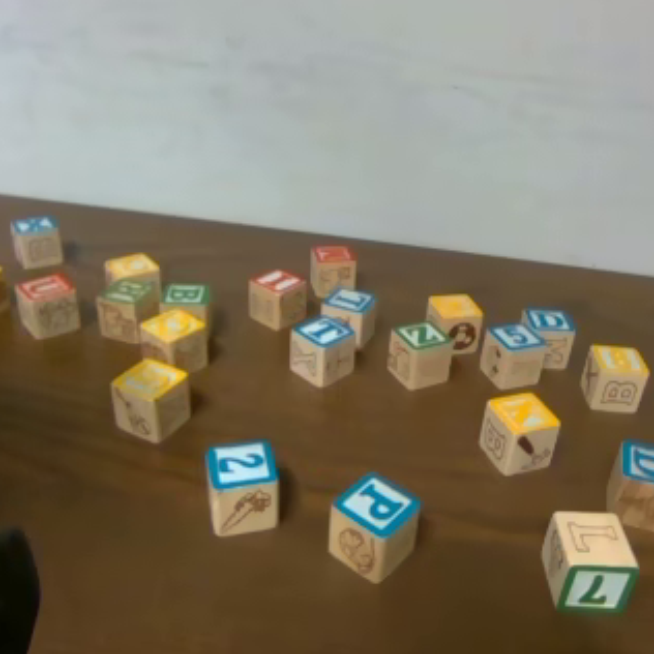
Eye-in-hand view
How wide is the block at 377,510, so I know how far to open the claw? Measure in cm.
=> Approximately 4.2 centimetres
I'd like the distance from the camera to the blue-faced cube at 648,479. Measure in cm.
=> Approximately 32.5 centimetres
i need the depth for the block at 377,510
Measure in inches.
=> Approximately 11.5 inches
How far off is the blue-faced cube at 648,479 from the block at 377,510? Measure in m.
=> Approximately 0.136 metres
